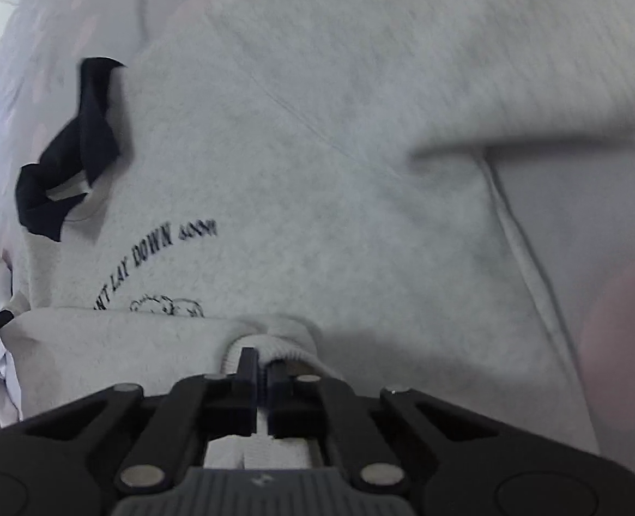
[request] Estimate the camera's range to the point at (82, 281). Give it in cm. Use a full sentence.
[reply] The camera depth at the point at (82, 281) is 34.0 centimetres.
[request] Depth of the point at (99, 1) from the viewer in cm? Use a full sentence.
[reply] The distance between the camera and the point at (99, 1) comes out to 43.1 centimetres.
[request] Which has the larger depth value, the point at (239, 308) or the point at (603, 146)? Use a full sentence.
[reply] Between the point at (239, 308) and the point at (603, 146), the more distant from the lens is the point at (239, 308).
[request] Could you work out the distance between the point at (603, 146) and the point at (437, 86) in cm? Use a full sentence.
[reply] The actual distance between the point at (603, 146) and the point at (437, 86) is close to 8.2 centimetres.
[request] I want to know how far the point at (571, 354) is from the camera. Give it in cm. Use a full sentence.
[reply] Looking through the camera, the point at (571, 354) is about 14.7 centimetres away.
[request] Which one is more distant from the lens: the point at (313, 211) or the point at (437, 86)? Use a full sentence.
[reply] For the point at (313, 211) versus the point at (437, 86), the deeper object is the point at (313, 211).
